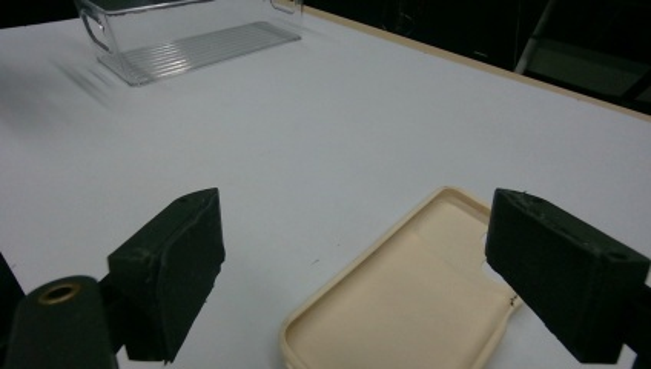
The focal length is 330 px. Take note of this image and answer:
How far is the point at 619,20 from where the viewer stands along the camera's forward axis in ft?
4.203

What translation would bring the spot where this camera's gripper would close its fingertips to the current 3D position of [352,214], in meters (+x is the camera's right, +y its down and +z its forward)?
(0.011, 0.012, 0.119)

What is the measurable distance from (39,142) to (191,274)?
0.282 metres

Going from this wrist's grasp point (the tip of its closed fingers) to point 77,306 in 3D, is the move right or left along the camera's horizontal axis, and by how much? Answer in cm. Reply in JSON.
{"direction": "left", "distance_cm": 5.0}

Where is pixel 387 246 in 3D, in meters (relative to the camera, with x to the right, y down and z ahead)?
(0.040, 0.039, 0.209)

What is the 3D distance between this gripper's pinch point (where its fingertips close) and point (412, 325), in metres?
0.094

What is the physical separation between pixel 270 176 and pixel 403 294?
0.129 meters

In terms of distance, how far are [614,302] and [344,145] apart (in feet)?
0.782

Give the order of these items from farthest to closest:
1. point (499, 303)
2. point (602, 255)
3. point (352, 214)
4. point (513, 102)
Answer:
point (513, 102), point (352, 214), point (499, 303), point (602, 255)

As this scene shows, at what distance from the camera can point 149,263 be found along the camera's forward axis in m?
0.061

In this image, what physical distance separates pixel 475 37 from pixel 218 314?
1.837m

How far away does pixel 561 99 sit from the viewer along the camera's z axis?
0.396m

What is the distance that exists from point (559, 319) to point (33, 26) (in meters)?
0.626

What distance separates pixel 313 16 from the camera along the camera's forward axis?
57.4 centimetres

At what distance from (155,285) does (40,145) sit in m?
0.286

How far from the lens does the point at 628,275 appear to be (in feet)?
0.201

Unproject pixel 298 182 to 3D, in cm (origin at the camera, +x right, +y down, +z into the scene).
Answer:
(-1.9, -0.2, 25.2)

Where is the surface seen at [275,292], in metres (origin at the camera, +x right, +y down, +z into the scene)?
(-0.027, 0.059, 0.183)

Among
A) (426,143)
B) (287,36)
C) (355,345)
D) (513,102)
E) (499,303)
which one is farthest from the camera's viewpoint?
(287,36)

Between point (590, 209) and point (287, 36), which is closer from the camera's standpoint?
point (590, 209)

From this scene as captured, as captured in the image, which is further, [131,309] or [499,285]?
[499,285]

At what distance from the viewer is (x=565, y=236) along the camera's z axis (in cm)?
7.1

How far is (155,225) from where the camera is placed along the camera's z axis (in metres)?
0.073

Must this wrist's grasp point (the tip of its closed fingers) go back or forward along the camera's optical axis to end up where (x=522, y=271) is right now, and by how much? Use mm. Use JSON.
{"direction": "back", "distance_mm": 29}

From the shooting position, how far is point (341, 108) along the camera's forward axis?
0.341 meters

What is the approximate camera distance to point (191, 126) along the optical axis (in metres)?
0.297

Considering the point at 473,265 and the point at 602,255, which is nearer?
the point at 602,255
